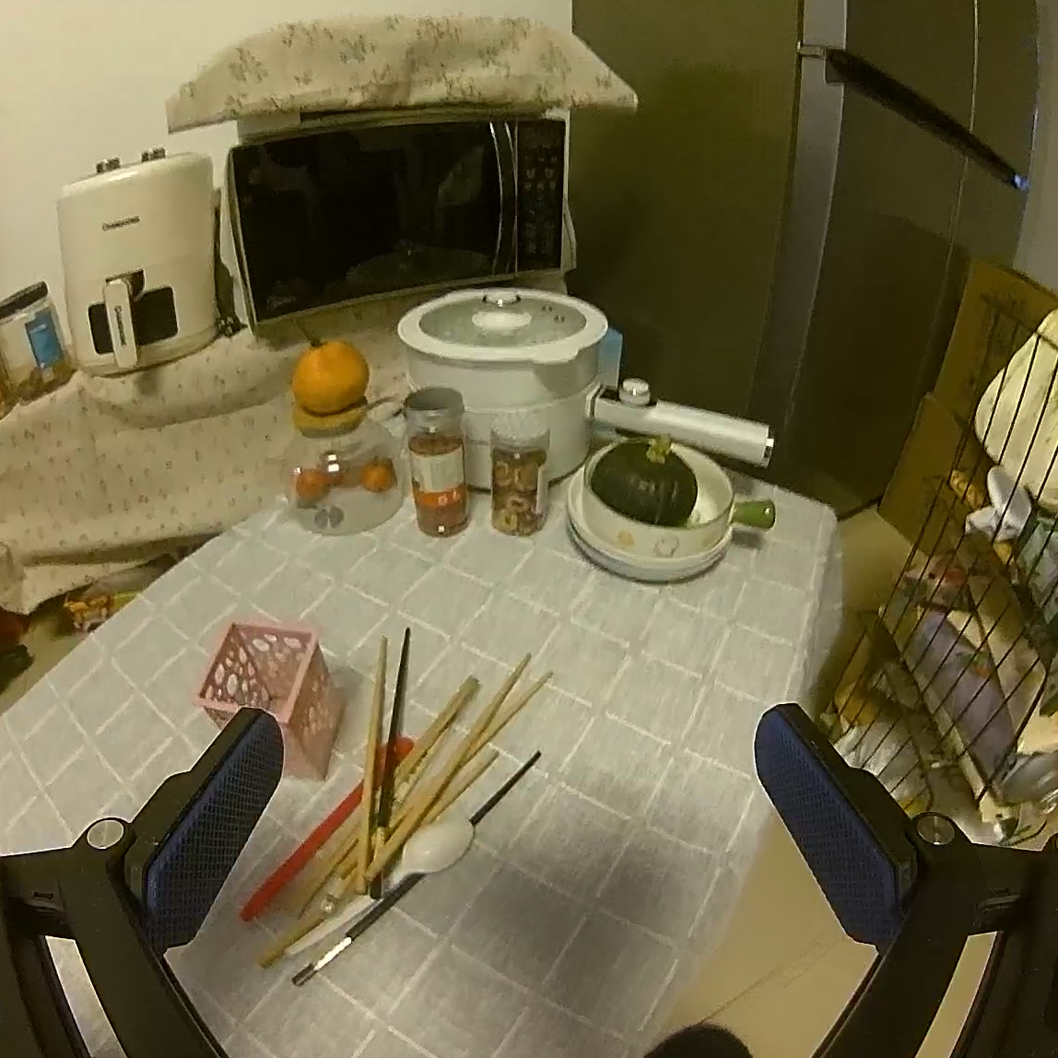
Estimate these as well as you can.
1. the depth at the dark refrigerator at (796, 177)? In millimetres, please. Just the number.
536
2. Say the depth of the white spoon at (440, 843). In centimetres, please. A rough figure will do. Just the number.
35
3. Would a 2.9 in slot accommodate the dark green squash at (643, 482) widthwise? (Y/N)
N.
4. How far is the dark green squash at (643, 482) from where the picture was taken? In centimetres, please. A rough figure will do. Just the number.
51
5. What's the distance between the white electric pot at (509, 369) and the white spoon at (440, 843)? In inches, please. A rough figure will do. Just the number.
17
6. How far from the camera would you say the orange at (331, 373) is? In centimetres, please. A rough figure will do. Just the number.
52
